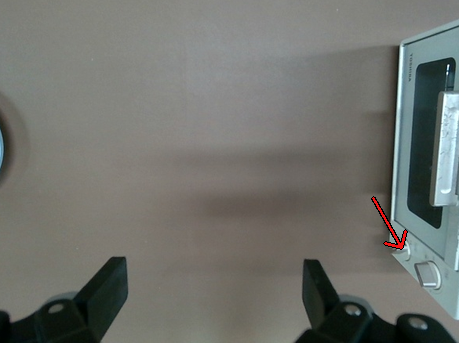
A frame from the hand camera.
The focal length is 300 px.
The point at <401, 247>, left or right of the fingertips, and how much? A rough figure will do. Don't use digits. right by twenty-seven centimetres
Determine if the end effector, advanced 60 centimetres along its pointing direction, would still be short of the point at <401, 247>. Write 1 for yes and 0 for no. 0
